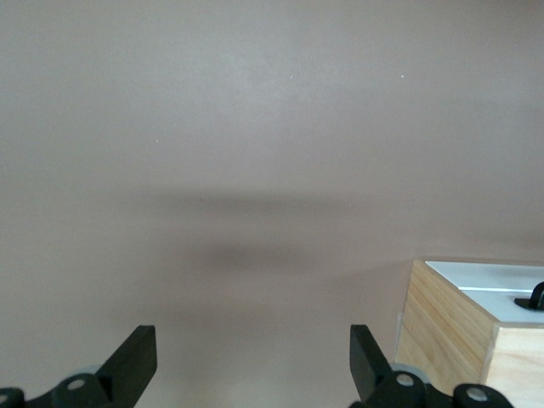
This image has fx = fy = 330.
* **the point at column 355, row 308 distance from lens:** 58.4 cm
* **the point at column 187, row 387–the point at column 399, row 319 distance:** 40.7 cm
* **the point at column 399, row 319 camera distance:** 59.6 cm
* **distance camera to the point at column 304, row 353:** 60.2 cm
